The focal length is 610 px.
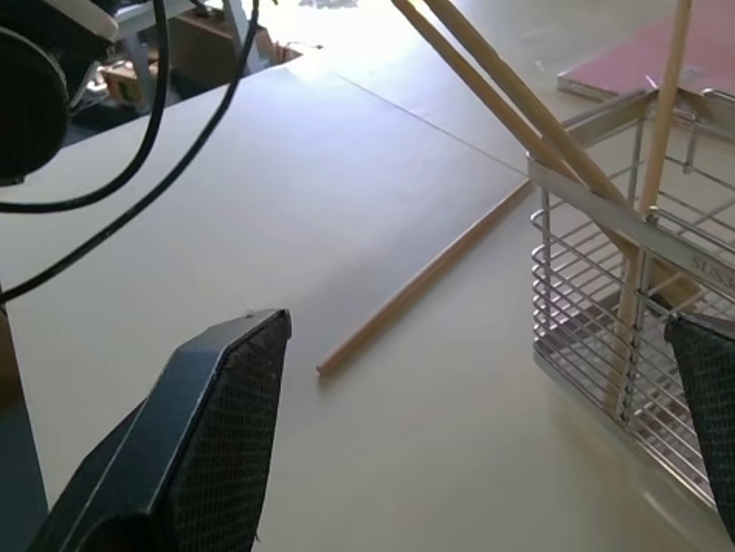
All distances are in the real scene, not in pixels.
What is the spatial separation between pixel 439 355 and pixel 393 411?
47mm

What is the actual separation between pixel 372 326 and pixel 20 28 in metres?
0.24

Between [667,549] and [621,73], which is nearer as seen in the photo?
[667,549]

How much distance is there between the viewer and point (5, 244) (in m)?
0.54

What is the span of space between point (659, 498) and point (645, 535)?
2.0 centimetres

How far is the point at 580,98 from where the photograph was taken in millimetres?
563

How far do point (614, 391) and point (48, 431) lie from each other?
331 mm

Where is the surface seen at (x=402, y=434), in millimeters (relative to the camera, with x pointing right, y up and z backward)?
(19, -86, -327)

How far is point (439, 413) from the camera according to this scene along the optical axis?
33.3 cm

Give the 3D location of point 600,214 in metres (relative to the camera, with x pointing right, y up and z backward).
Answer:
(0.087, 0.023, -0.224)

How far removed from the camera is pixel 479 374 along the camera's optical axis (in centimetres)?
34.8

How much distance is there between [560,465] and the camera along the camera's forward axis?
29.4cm

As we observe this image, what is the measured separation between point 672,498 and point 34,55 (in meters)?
0.33

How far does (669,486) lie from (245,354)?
0.26 metres

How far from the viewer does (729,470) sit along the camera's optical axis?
0.263ft

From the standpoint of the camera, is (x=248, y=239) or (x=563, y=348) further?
(x=248, y=239)

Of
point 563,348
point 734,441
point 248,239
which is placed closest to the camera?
point 734,441

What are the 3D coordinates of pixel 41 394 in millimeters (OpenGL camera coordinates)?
(-214, -78, -405)

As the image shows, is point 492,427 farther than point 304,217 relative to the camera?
No

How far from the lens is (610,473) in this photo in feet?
0.94

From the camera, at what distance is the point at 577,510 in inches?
10.83

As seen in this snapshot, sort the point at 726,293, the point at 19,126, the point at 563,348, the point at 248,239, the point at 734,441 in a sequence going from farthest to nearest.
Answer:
the point at 248,239, the point at 563,348, the point at 19,126, the point at 726,293, the point at 734,441

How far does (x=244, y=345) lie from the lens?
0.08 meters
